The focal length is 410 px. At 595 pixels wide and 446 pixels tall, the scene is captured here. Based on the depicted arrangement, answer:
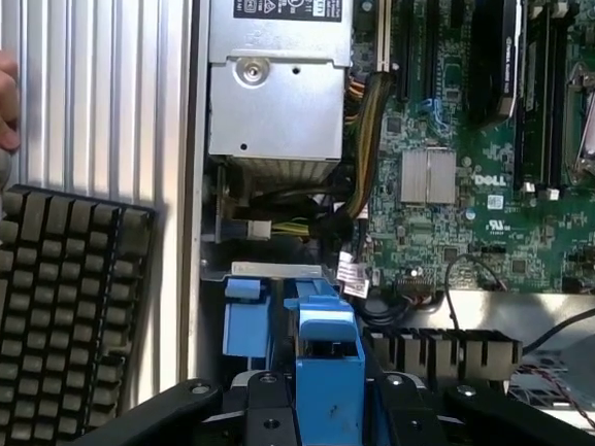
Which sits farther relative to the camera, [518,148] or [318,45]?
[518,148]

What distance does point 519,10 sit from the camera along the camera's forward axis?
0.880 ft

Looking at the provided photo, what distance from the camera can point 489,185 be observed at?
0.341 m

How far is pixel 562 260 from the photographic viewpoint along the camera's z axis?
0.343 m

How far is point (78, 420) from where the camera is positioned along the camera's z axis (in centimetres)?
32.6

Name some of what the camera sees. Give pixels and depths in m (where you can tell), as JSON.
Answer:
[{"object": "wires", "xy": [358, 148]}, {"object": "big silver box", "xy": [275, 88], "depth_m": 0.190}, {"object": "keyboard", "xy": [56, 314], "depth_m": 0.325}]

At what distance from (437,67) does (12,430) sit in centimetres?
46.3

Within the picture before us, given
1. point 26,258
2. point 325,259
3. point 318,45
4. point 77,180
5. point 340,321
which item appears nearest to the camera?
point 340,321

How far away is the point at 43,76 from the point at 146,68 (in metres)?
0.093

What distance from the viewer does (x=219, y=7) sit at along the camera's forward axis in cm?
18.8

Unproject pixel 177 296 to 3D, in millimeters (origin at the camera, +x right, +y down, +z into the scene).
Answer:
(-106, 65, 357)

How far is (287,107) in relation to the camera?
0.626 ft

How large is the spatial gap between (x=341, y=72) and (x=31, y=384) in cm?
34.2

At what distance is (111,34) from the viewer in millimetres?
356

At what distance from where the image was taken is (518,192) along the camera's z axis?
1.119 feet

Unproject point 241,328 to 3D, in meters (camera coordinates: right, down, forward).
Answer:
(-0.028, 0.052, 0.201)

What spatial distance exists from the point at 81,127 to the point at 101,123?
1.8 centimetres

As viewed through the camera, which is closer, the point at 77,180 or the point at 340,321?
the point at 340,321
